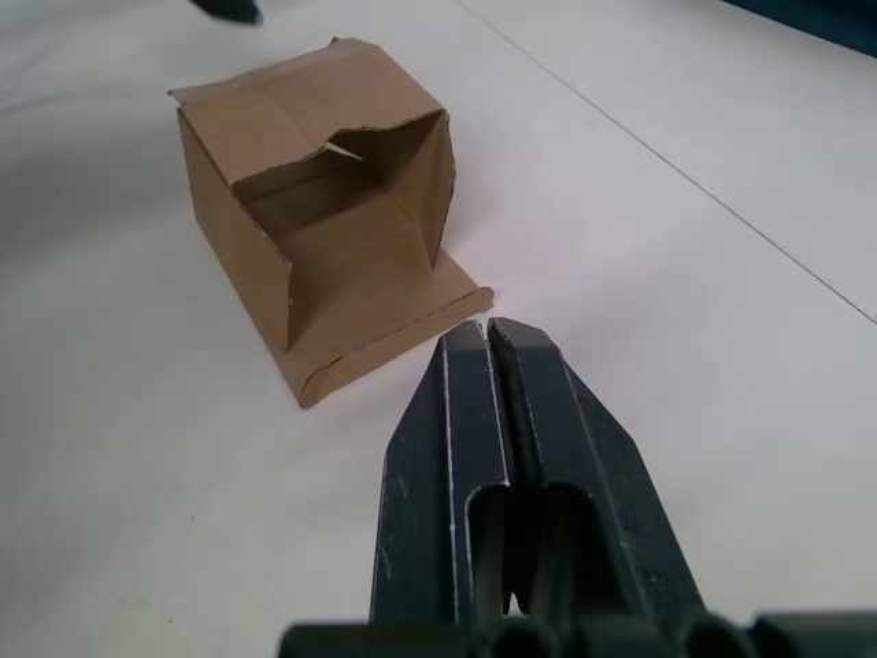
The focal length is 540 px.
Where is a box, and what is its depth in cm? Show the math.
Location: (309, 252)
Opposite edges: (288, 60), (384, 362)
Apparent size = sqrt((384 - 288)^2 + (362 - 60)^2) = 317 px
Actual size: about 14.5 cm
Distance = focal length * actual size / apparent size = 540 * 14.5 / 317 = 24.7 cm
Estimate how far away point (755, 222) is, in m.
0.287
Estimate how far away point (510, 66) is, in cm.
37.3
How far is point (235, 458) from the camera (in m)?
0.202
